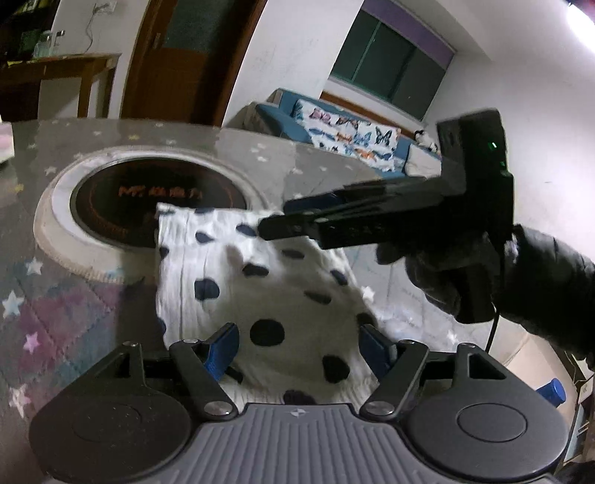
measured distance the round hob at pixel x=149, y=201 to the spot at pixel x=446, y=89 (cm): 430
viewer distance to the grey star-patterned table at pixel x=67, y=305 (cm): 15
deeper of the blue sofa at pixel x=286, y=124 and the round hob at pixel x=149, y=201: blue sofa
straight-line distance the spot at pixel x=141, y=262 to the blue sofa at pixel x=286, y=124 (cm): 154
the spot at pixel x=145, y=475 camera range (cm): 3
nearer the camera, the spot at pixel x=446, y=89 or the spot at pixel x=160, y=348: spot at pixel x=160, y=348
